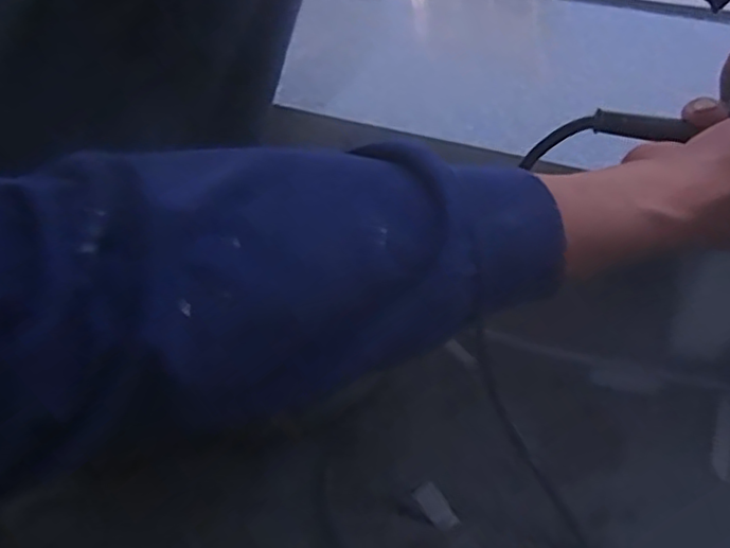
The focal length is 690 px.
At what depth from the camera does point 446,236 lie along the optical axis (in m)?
0.259

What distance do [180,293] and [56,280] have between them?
3.7 cm

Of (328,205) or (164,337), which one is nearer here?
(164,337)

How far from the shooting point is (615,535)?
1.635ft

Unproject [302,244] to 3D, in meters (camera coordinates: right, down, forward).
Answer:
(-0.022, -0.011, 0.255)

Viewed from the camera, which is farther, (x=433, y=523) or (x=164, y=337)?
(x=433, y=523)

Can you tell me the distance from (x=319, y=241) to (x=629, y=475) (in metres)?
0.383

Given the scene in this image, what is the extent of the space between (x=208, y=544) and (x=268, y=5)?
38.0 centimetres

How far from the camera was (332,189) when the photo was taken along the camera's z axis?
27.0 centimetres

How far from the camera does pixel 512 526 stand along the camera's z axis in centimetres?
51.7

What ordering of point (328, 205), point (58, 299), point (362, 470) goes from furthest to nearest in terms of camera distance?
point (362, 470), point (328, 205), point (58, 299)

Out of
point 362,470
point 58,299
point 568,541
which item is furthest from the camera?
point 362,470

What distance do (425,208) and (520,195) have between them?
4.2cm

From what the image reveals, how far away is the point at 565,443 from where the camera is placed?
0.548 metres

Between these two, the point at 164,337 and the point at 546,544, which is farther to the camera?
the point at 546,544

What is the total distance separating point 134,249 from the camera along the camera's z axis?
23.9 centimetres

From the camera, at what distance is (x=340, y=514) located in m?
0.537

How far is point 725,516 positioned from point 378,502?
25.7 centimetres

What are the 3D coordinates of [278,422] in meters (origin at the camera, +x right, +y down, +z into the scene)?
(-0.069, 0.119, 0.572)

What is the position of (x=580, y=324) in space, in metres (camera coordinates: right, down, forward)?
(0.187, 0.044, 0.587)

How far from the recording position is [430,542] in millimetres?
521

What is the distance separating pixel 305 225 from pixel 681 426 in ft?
1.326

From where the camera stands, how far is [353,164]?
28.0cm
